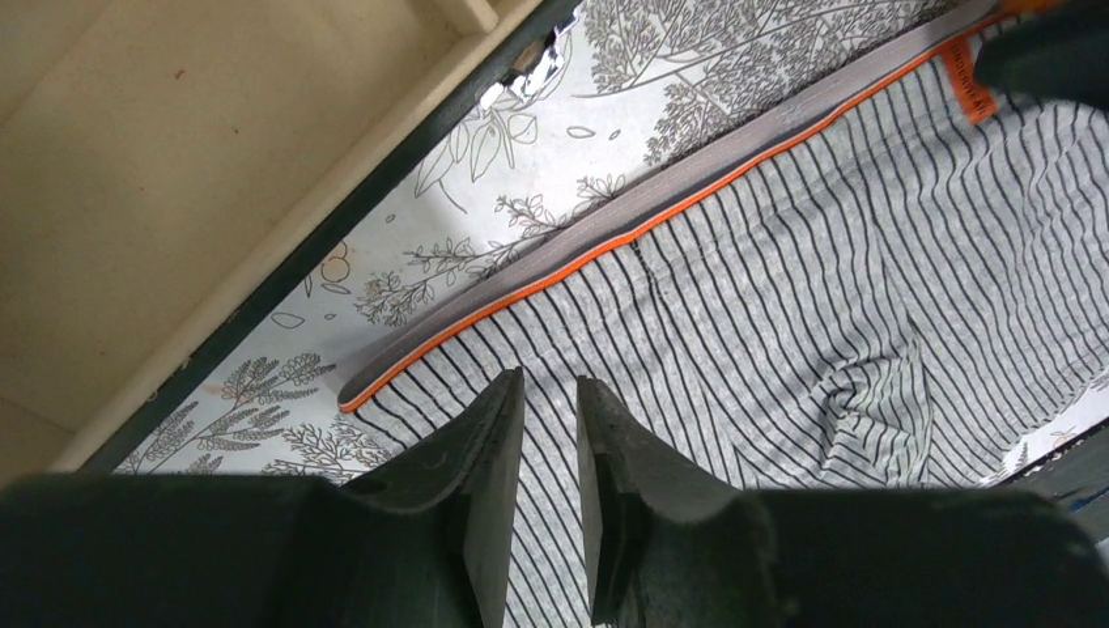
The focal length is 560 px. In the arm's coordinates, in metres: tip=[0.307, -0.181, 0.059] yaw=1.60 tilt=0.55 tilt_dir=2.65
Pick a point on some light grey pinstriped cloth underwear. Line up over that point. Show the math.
Light grey pinstriped cloth underwear: pixel (841, 327)
Where the gripper would land: (510, 324)
Offset right in the image ~ 0.138 m
Offset up in the image ~ -0.016 m
Image right, in the arm's axes = (cos(yaw), sin(yaw)) = (cos(1.60), sin(1.60)) = (-0.029, 1.000)
Image up, in the arm's axes = (-sin(yaw), cos(yaw)) = (-1.000, -0.029)
Move = offset right * image right + offset up * image up = 0.138 * (-0.029, 1.000) + (-0.016) * (-1.000, -0.029) = (0.012, 0.138) m
Target = tip + move = (0.307, -0.181) + (0.012, 0.138) = (0.319, -0.043) m
Length of the move = sqrt(0.012**2 + 0.138**2) = 0.139 m
Lined up before the move (within 0.02 m)? 0.139 >= 0.02, so no
